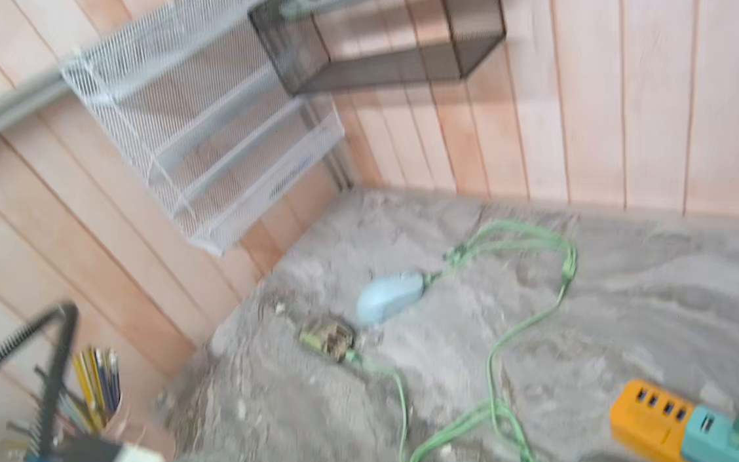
What depth does the camera see pixel (407, 209) at? Measure in cm. Number only.
Answer:
82.7
I'd like the distance from the camera to pixel (537, 36). Measure in cm. Number only.
Answer:
59.0
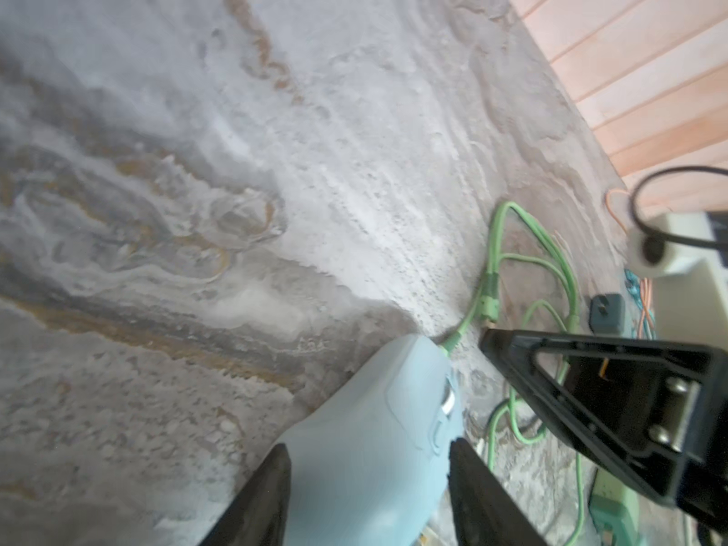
What depth does the camera see pixel (649, 73) at? Measure in cm. Number only.
Answer:
36.7
I'd like the distance from the camera to pixel (104, 224). Measure in cm. Number only.
Answer:
9.3
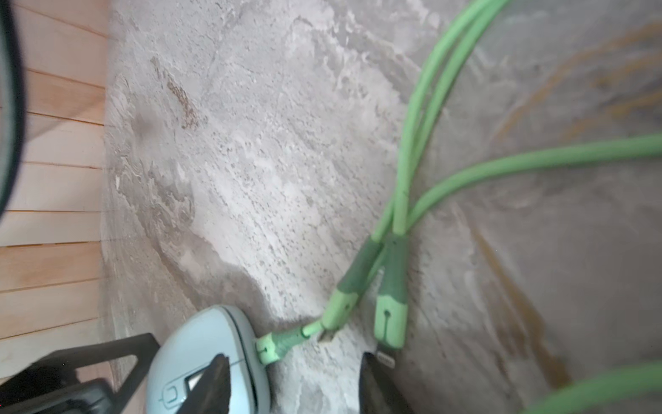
What depth does the camera see pixel (377, 157) at? Measure in cm. Number only.
Answer:
9.8
I'd like the distance from the camera to pixel (86, 131). Measure in cm. Number only.
Answer:
39.5
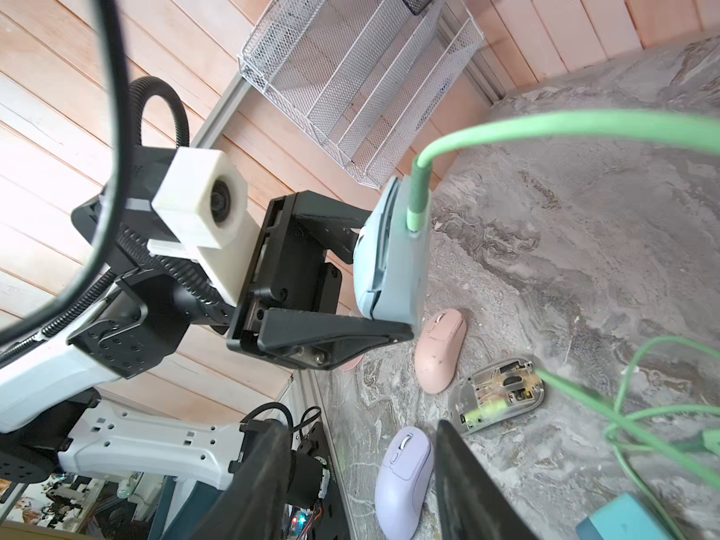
What depth does the camera see pixel (294, 38) at? Measure in cm. Number only.
Answer:
50.1
I'd like the distance from the camera to pixel (170, 470). Measure in cm. Number only.
Answer:
37.4
